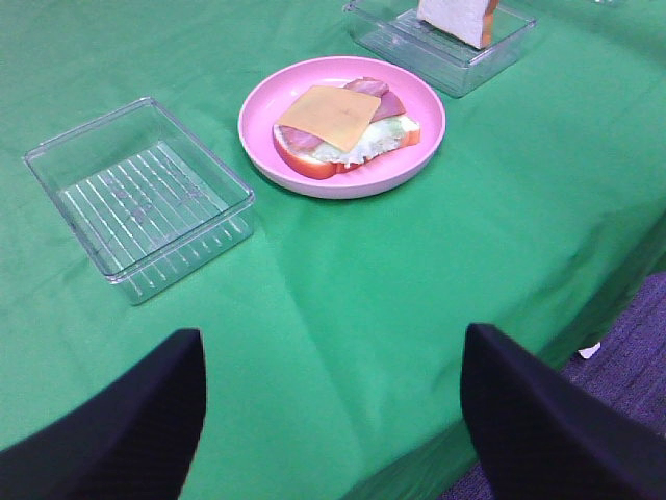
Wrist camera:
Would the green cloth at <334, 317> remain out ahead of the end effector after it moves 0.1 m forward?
Yes

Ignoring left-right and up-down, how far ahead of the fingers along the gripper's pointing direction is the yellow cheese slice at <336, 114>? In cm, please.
42.7 cm

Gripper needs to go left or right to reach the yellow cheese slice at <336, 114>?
Right

